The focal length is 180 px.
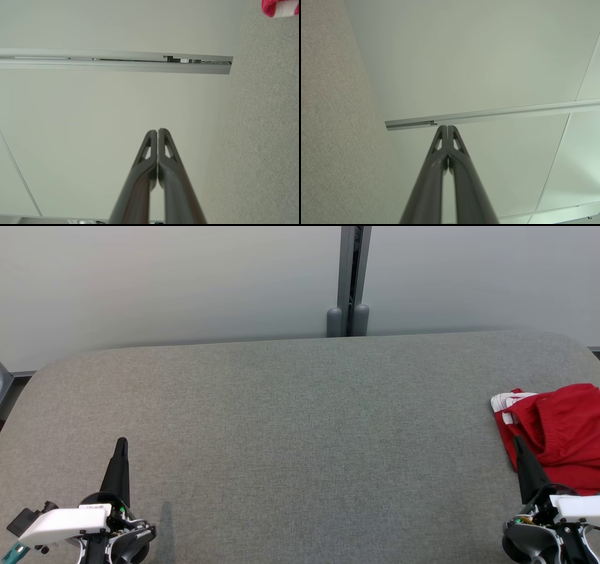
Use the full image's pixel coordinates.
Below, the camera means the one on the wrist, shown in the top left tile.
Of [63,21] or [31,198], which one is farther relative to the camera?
[31,198]

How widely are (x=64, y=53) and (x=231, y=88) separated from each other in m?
0.554

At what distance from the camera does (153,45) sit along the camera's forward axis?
64.0cm

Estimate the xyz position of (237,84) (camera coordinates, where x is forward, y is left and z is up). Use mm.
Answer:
(332, -161, 51)

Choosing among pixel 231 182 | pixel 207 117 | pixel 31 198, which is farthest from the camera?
pixel 31 198

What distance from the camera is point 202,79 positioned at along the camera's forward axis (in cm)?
67.7

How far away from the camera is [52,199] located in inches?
36.65

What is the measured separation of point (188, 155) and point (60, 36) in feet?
2.233

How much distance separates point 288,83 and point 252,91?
0.078 m

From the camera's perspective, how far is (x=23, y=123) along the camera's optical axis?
740 millimetres

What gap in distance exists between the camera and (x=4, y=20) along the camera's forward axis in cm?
59.7

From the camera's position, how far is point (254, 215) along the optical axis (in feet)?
0.778

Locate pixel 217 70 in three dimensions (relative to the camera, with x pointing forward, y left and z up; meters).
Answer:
(0.674, -0.249, 0.153)

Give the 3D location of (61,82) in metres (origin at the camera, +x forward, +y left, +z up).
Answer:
(0.674, 0.321, 0.106)

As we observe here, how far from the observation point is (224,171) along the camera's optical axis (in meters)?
0.363

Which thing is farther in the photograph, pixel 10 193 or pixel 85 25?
pixel 10 193

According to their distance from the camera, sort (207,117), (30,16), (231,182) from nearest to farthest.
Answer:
1. (231,182)
2. (30,16)
3. (207,117)

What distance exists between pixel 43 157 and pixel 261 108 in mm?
866

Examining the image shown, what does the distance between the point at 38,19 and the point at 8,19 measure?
3.82 inches

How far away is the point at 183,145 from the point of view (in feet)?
2.622

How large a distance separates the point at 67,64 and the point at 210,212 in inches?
25.15

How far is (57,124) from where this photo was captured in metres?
0.742

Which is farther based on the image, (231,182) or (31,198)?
(31,198)
